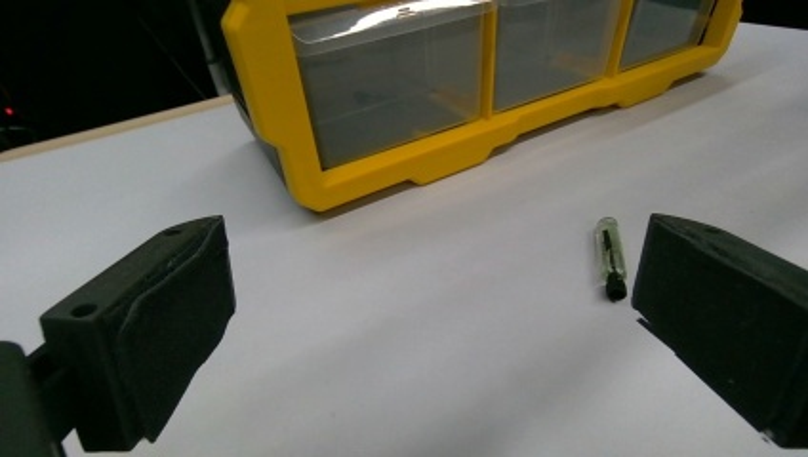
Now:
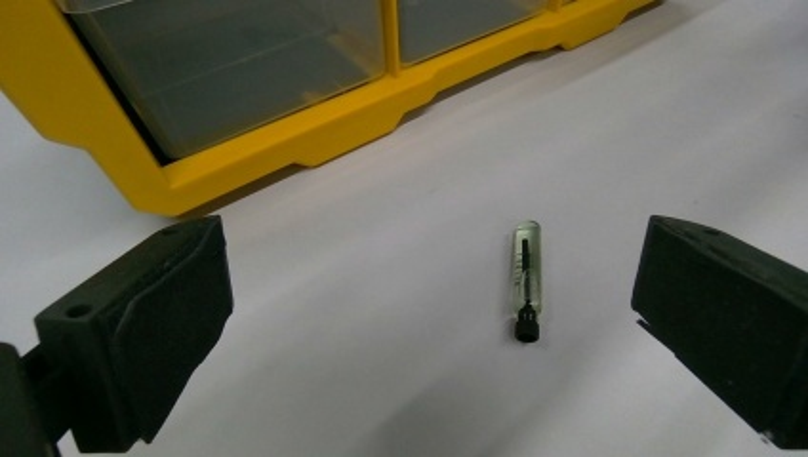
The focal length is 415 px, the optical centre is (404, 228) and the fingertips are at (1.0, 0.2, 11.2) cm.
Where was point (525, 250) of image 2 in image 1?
[606, 237]
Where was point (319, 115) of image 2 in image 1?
[429, 143]
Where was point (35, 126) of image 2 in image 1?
[259, 128]
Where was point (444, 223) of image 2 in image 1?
[534, 223]
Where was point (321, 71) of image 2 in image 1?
[425, 116]
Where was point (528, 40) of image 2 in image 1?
[591, 98]
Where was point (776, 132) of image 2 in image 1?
out of view
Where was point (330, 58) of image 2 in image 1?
[432, 107]
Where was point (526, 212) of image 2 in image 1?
[602, 215]
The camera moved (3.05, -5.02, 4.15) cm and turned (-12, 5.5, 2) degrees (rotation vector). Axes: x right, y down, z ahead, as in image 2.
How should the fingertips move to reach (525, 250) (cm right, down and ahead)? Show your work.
Same point in image 1: (606, 237)
Lens distortion: small
With the camera's turn undone = (606, 237) rotated by (12, -5.5, -2) degrees = (561, 144)
Parallax in y = 144 - 250 = -106 px
Pixels from centre = 144 - 228 = -84 px
Depth = (focal length * move down - pixels from centre * move ahead) / parallax = (415 * (-5.02) - (-84) * 4.15) / (-106) = (-2083.3 - (-348.6)) / (-106) = -1734.7 / (-106) = 16.4 cm
Right of the camera = (x - centre x) * depth / focal length = (525 - 404) * 16.4 / 415 = 4.8 cm
Down from the camera = (y - centre y) * depth / focal length = (250 - 228) * 16.4 / 415 = 0.9 cm
Offset = (right, down, depth) - fingertips = (4.8, 0.9, 16.4) - (1.0, 0.2, 11.2) = (3.8, 0.7, 5.2) cm
Is that point where the fingertips would close? no
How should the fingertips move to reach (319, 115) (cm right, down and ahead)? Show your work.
Same point in image 1: (429, 143)
Lens distortion: small
With the camera's turn undone = (429, 143) rotated by (12, -5.5, -2) degrees = (385, 47)
Parallax in y = 47 - 115 = -68 px
Pixels from centre = 47 - 228 = -181 px
Depth = (focal length * move down - pixels from centre * move ahead) / parallax = (415 * (-5.02) - (-181) * 4.15) / (-68) = (-2083.3 - (-751.15)) / (-68) = -1332.15 / (-68) = 19.6 cm
Right of the camera = (x - centre x) * depth / focal length = (319 - 404) * 19.6 / 415 = -4.0 cm
Down from the camera = (y - centre y) * depth / focal length = (115 - 228) * 19.6 / 415 = -5.3 cm
Offset = (right, down, depth) - fingertips = (-4.0, -5.3, 19.6) - (1.0, 0.2, 11.2) = (-5.0, -5.5, 8.4) cm
Is that point where the fingertips would close? no
